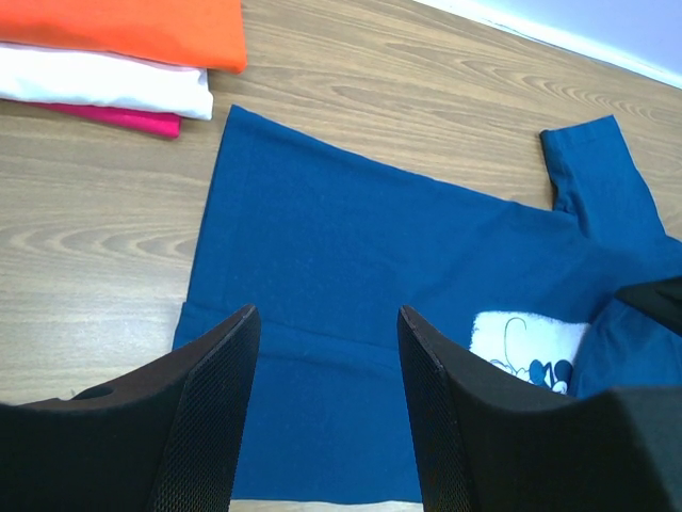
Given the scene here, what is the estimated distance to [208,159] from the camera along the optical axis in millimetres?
349

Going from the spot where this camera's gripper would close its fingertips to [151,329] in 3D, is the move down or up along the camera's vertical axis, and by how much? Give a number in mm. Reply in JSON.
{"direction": "down", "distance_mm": 32}

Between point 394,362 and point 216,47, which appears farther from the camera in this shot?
point 394,362

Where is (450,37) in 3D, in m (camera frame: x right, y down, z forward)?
(0.124, -0.260, 0.483)

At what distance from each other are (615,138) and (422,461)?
0.602 m

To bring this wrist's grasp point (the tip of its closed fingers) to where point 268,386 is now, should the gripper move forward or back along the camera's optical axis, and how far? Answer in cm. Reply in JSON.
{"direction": "forward", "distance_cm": 17.7}

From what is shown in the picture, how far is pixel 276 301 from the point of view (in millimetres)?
345

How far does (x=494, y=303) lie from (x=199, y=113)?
0.325 meters

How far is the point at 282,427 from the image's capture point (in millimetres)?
322

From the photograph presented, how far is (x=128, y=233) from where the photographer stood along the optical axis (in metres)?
0.315

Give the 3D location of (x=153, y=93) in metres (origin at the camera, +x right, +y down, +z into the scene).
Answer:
(-0.140, -0.124, 0.306)

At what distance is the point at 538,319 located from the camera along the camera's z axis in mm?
438

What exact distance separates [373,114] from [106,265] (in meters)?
0.279

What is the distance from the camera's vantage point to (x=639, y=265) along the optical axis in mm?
511

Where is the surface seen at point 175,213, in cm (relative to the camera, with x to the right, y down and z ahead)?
(-13.4, -3.8, 33.1)

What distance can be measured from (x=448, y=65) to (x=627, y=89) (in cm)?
31.1

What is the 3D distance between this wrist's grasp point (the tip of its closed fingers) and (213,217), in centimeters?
22.2

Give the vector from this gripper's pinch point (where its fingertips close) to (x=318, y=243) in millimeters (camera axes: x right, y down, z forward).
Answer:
(-16, -34, 219)

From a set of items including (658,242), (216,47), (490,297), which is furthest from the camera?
(658,242)

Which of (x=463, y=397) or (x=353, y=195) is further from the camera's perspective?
(x=353, y=195)

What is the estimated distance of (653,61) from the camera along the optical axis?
61.3 centimetres

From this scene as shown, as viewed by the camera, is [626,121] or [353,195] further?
[626,121]

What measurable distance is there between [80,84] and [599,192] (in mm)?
551

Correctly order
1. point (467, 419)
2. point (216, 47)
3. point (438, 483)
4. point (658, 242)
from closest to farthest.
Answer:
point (467, 419) → point (438, 483) → point (216, 47) → point (658, 242)

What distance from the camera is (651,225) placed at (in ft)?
1.770

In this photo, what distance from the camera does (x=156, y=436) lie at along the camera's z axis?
2.68 inches

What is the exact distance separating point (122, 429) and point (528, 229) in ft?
1.529
